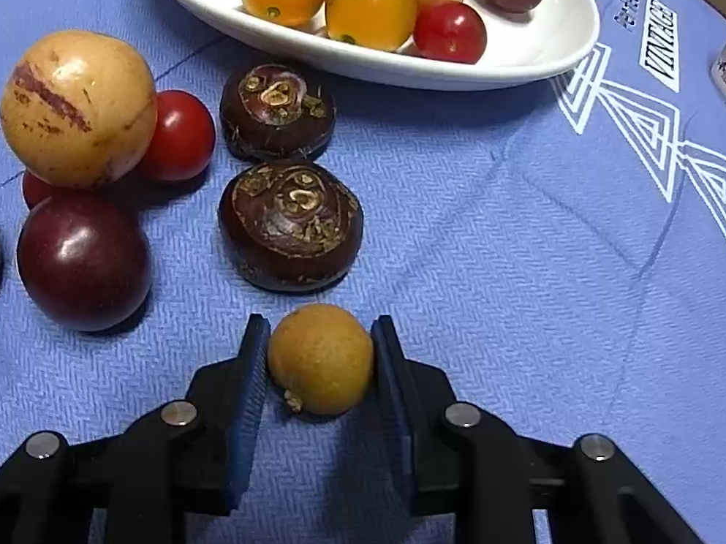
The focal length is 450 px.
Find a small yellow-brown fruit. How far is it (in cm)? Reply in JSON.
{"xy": [318, 350], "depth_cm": 10.5}
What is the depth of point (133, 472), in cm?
6.0
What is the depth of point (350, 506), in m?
0.10
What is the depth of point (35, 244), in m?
0.10
